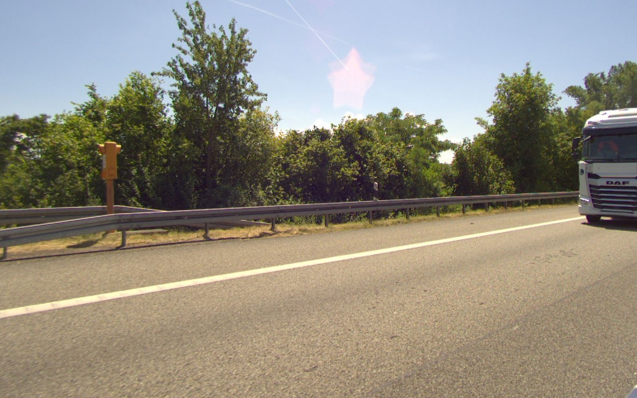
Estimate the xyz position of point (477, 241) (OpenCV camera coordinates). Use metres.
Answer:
(3.68, 0.93, 9.99)

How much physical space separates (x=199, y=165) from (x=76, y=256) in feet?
27.1

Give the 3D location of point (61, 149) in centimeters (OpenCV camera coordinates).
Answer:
(-724, -133, 1172)

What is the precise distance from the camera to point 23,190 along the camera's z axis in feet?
36.2

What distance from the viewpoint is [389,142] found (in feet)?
68.5

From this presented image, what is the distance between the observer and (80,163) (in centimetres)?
1269

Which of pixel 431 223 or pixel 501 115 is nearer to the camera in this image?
pixel 431 223

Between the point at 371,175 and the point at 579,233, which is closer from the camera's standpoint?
the point at 579,233

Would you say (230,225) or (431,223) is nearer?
(230,225)

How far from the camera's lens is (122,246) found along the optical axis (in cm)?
855

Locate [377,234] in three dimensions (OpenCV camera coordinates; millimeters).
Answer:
(1513, 874, 10917)

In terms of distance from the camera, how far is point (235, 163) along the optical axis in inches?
581

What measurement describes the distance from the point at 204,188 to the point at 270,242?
22.9ft

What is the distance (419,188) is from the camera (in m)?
20.7

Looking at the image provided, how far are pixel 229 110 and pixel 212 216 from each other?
18.2ft

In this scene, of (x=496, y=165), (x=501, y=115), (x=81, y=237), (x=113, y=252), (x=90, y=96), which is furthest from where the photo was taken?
(x=501, y=115)

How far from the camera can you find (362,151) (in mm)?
19316

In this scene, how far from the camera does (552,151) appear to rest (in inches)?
1274

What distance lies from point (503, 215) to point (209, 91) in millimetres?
11786

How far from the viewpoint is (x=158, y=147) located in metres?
15.0

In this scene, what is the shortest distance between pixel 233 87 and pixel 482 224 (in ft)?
30.6

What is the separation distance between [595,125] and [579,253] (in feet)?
26.3

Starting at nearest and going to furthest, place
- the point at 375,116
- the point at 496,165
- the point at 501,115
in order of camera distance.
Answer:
the point at 375,116 < the point at 496,165 < the point at 501,115
